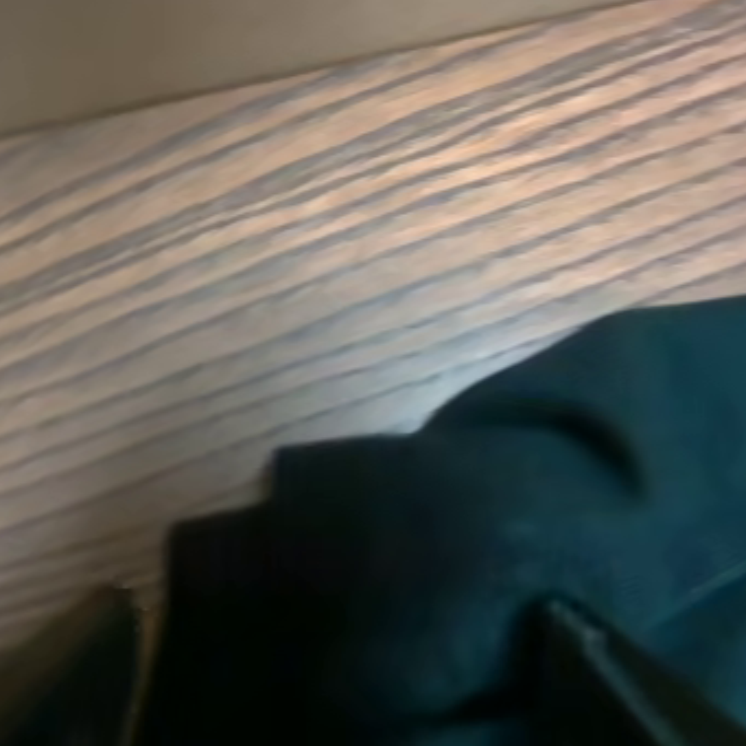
how far left or right do the fingers have to go to be in line with the black garment at column 712, row 493
Give it in mm. Reply in plain English.
Answer: About 62 mm right.
